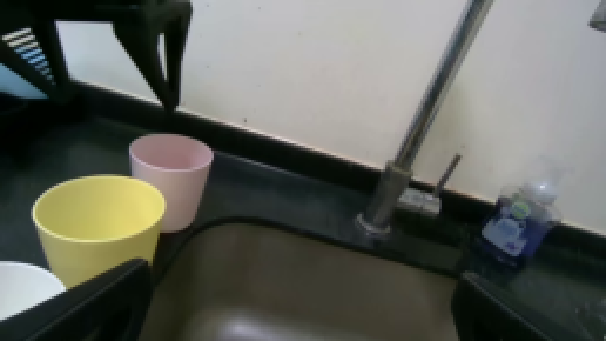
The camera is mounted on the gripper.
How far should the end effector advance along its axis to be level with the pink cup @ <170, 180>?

18.1 centimeters.

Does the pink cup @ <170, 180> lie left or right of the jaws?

Left.

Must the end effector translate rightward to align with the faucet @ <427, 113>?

Yes.

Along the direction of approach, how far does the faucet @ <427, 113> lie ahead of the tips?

30.3 centimeters.

